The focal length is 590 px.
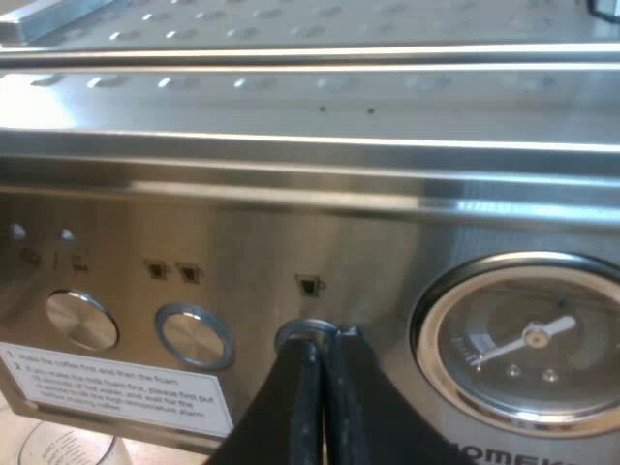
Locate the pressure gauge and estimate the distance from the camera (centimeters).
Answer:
(527, 340), 11.6 centimeters

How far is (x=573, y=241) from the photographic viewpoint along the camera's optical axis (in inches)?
3.92

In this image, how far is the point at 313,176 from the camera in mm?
108

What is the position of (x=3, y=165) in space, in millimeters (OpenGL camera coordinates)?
(-67, 17, -128)

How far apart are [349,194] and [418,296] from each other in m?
0.025

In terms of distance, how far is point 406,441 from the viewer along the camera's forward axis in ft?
0.244

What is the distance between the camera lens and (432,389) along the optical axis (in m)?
0.129

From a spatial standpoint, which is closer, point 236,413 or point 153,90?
point 153,90

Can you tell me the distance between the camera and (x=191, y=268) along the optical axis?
5.08 inches

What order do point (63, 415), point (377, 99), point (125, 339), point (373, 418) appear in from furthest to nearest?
point (63, 415) > point (125, 339) > point (377, 99) > point (373, 418)

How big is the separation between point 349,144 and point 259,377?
0.067m

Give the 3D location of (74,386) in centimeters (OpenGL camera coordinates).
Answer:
(-6.9, -4.0, -16.8)

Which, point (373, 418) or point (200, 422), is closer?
point (373, 418)

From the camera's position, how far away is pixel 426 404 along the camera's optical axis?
0.432 feet

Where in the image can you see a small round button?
(306, 333)

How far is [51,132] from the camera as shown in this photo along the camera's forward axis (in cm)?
12.0

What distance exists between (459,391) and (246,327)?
0.049 meters

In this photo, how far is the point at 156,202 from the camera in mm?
122

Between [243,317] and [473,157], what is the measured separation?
0.207 ft
